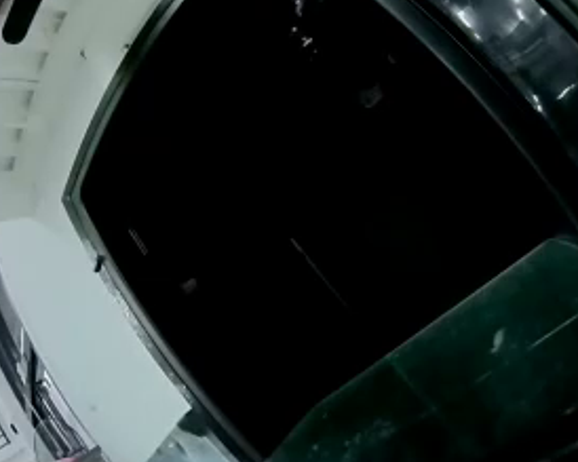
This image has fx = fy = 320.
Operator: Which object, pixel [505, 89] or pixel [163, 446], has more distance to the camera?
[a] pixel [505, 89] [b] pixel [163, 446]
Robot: [b]
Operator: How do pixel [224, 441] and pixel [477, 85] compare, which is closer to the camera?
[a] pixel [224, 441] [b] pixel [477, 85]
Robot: [b]
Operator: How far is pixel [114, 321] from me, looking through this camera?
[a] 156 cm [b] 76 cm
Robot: [a]
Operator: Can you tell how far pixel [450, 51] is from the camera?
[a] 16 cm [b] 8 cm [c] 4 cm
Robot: [a]
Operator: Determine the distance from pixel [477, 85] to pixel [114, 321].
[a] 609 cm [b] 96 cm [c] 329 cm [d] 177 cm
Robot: [d]
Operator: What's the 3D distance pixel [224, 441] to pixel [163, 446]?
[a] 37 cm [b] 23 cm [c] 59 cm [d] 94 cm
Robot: [c]
